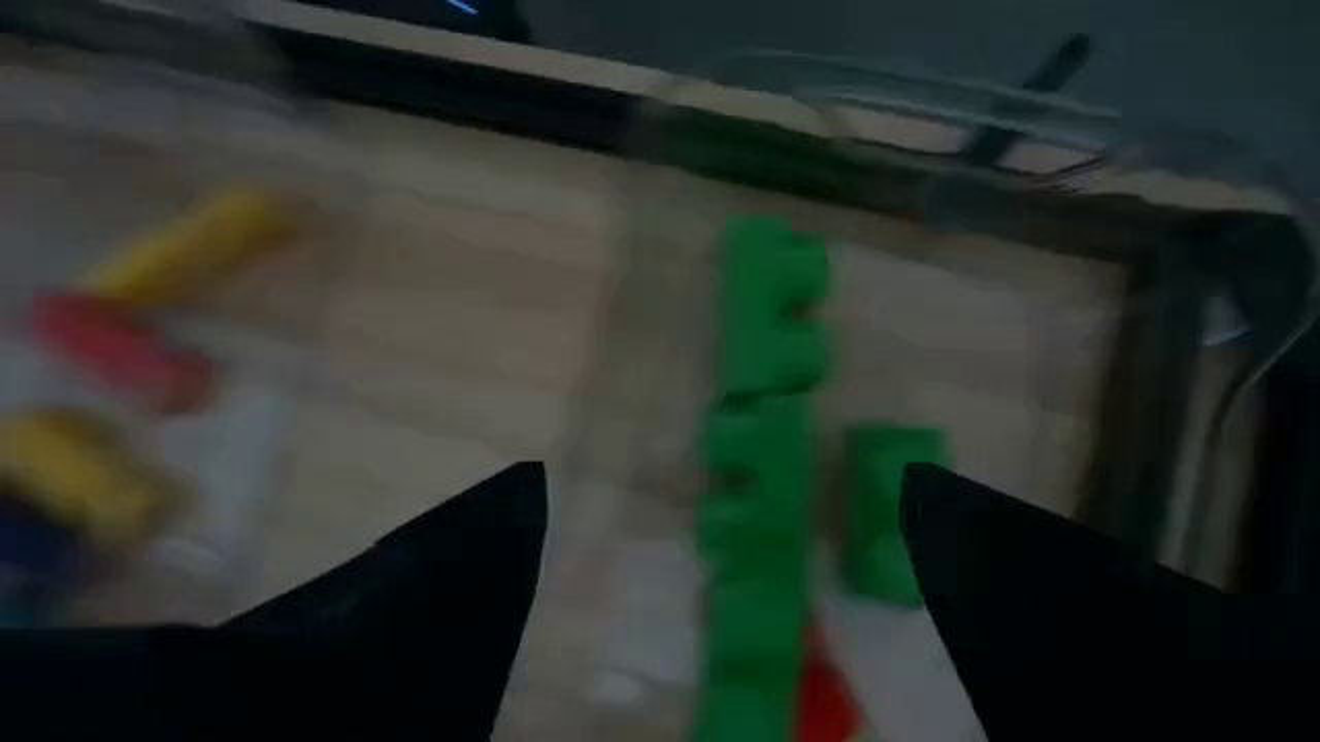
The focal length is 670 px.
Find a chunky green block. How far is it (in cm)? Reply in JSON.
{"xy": [881, 446], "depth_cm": 23.1}
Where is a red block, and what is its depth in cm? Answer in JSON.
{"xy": [85, 328], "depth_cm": 28.0}
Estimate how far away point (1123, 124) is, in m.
0.237
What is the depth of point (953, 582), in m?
0.090
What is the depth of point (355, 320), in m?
0.285
